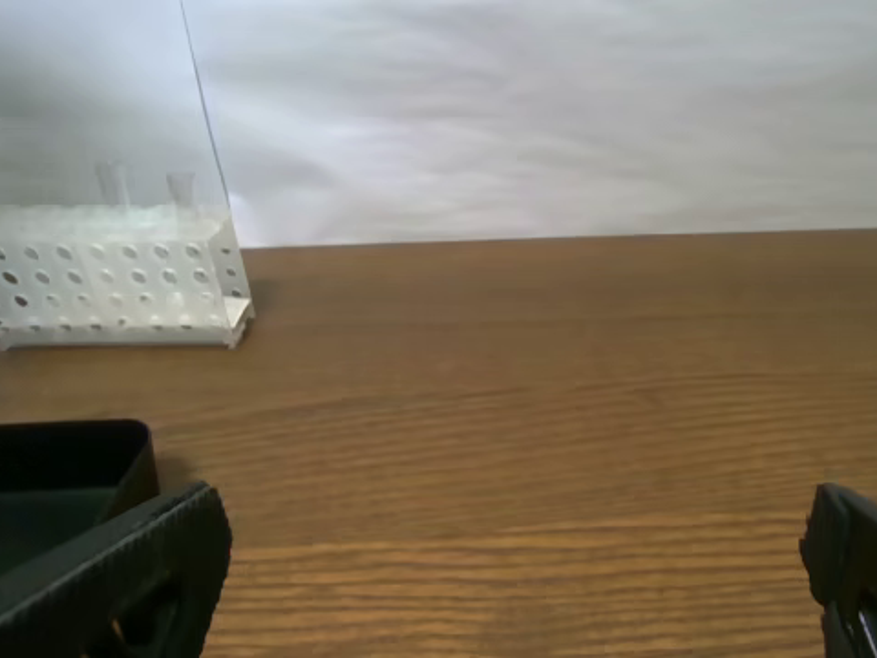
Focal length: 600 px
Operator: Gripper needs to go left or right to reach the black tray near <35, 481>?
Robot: Left, judging by the image.
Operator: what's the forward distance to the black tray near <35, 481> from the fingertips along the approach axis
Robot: Around 0.137 metres forward.
